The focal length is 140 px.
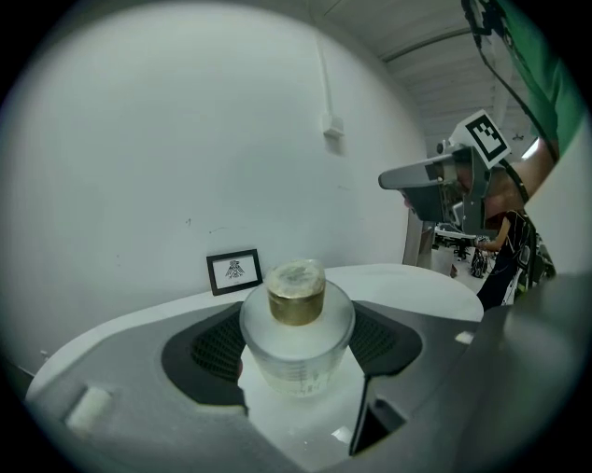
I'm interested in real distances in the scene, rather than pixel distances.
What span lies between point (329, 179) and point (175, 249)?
0.586 m

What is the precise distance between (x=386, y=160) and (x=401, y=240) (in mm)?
690

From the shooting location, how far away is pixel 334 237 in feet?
1.991

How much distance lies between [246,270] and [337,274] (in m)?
0.311

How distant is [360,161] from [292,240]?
540mm

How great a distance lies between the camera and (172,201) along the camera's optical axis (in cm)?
29.8

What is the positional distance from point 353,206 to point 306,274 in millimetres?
654

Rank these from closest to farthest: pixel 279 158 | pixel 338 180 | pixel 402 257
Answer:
pixel 279 158, pixel 338 180, pixel 402 257

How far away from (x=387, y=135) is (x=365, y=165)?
44.4cm

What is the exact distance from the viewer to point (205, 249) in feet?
1.192

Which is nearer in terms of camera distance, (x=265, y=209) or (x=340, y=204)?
(x=265, y=209)

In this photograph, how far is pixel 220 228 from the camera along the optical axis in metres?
0.378

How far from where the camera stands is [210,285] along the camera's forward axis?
378mm

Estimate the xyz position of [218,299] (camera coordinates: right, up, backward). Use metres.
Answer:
(-0.213, -0.174, -0.344)

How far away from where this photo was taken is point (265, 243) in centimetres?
45.3

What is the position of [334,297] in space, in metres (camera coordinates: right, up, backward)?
(0.024, -0.038, -0.082)

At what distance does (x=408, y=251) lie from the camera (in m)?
1.115

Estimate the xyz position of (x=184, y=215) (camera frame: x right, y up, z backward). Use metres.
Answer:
(-0.302, 0.058, -0.321)

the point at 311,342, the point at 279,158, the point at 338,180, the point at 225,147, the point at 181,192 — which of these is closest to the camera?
the point at 311,342

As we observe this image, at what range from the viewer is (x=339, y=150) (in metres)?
0.550

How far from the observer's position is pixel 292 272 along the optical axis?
0.071 meters

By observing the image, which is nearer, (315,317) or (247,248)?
(315,317)

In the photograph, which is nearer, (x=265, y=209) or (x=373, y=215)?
(x=265, y=209)
